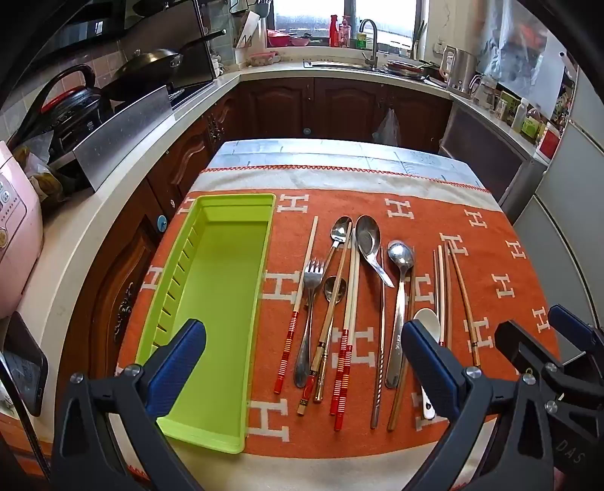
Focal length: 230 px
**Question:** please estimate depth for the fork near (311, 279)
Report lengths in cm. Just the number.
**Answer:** 25.8

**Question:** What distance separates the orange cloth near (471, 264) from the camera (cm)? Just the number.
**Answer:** 28.8

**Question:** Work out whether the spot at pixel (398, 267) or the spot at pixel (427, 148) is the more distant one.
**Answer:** spot at pixel (427, 148)

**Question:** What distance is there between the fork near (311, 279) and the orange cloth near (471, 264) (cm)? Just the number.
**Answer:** 25.5

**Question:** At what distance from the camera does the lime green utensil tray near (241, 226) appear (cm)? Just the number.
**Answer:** 32.9

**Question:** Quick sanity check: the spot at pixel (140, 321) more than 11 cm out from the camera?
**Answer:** Yes

